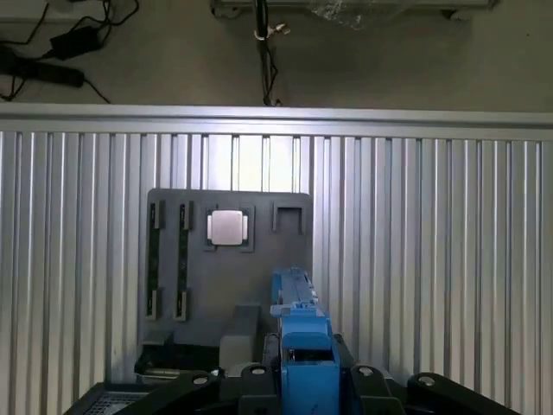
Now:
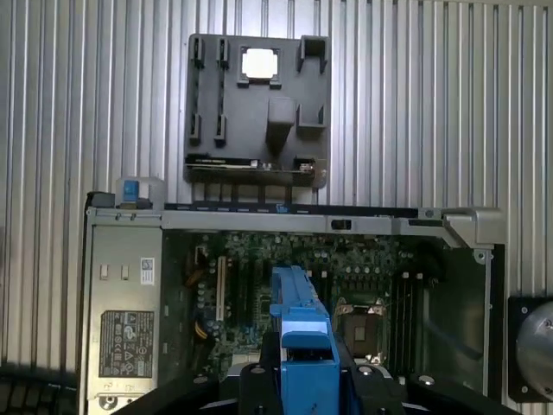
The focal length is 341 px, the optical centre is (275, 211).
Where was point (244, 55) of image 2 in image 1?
[209, 218]
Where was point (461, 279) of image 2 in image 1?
out of view
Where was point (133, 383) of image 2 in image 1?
out of view
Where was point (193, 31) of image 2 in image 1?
[154, 185]
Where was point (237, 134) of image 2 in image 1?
[203, 308]
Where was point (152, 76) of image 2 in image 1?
[105, 240]
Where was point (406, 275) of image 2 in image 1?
out of view
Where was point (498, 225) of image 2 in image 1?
out of view
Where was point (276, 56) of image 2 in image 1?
[246, 217]
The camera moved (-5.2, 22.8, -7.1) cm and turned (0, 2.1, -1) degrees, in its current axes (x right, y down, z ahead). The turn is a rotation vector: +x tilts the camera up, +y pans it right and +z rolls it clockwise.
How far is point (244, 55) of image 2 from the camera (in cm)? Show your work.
In image 1: (209, 218)
Lens distortion: small
Without the rotation = (209, 218) rotated by (0, -2.1, 1) degrees = (196, 217)
Disparity in y = 217 − 55 = 162 px
Pixels from centre = 217 − 211 = 6 px
Depth = (focal length × move down − pixels from centre × move ahead) ÷ disparity = (341 × 22.8 − 6 × (-7.1)) ÷ 162 = (7774.8 − (-42.6)) ÷ 162 = 7817.4 ÷ 162 = 48.3 cm
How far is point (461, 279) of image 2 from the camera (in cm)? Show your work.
In image 1: out of view, so can't triangulate
Depth ≈ 39.4 cm
